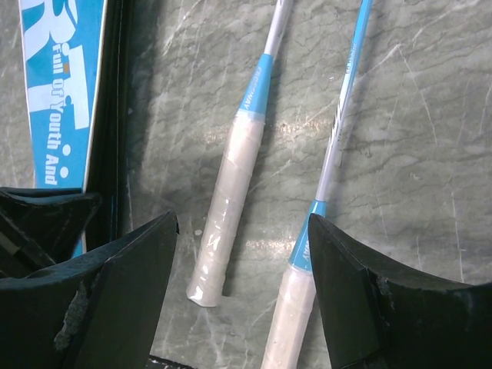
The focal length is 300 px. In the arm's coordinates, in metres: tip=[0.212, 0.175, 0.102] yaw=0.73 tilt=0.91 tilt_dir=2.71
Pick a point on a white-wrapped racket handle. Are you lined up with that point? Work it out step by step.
White-wrapped racket handle: at (297, 290)
Where the gripper would land if lowered straight down: (302, 200)
Error right in the picture ≈ 0.005 m
Error up in the picture ≈ -0.060 m
Picture right, in the arm's axes = (cos(yaw), sin(yaw)) = (cos(0.73), sin(0.73)) = (0.745, 0.667)
Picture up, in the arm's axes = (-sin(yaw), cos(yaw)) = (-0.667, 0.745)
Move = error right × picture right + error up × picture up = 0.005 × (0.745, 0.667) + (-0.060) × (-0.667, 0.745) = (0.044, -0.041) m
Goal = tip + move = (0.212, 0.175) + (0.044, -0.041) = (0.256, 0.134) m
Length of the move = √(0.044² + (-0.041)²) = 0.060 m
Lined up (within 0.02 m)? 0.060 ≥ 0.02, so no
